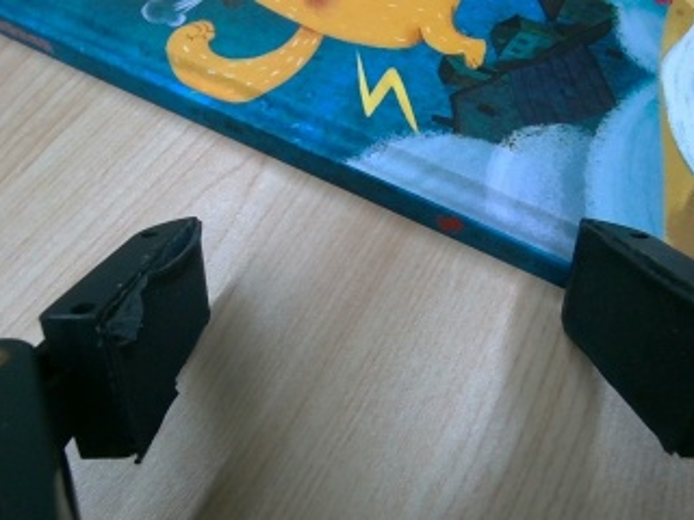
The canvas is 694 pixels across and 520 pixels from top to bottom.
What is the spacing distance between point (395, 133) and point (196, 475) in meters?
0.09

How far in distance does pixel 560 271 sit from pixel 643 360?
0.106 feet

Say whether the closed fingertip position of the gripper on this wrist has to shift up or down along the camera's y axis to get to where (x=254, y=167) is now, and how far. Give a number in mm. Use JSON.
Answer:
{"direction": "up", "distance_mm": 27}

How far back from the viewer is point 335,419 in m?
0.10

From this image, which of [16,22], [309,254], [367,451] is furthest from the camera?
[16,22]

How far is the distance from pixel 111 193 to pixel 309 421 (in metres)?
0.08

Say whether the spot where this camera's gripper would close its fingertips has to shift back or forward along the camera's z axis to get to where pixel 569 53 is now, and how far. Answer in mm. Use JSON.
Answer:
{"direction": "forward", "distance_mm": 25}

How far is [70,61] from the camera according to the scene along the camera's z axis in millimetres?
140

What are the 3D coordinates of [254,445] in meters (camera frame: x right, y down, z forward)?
(-0.018, 0.037, 0.094)

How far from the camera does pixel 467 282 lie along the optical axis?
0.366 feet

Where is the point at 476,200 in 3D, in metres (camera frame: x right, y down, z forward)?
(0.030, -0.014, 0.107)

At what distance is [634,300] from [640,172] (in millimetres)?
58

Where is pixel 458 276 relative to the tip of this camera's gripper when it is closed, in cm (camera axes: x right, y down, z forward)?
(1.5, 0.2, 0.1)

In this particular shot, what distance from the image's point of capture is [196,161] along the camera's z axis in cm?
12.7

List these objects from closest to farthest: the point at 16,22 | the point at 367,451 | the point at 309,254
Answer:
1. the point at 367,451
2. the point at 309,254
3. the point at 16,22

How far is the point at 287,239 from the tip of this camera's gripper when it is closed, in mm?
27

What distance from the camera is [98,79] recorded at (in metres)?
0.14

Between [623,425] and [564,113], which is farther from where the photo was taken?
[564,113]

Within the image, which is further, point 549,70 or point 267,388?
point 549,70

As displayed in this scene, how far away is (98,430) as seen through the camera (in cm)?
6.6

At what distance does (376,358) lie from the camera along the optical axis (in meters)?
0.10

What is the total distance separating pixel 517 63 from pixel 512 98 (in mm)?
14

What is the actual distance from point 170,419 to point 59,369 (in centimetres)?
3.8

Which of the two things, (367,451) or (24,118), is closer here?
(367,451)

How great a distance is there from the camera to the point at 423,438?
9.4cm

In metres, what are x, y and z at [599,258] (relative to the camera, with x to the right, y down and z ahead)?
(0.044, 0.000, 0.080)

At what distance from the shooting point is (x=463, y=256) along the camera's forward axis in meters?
0.12
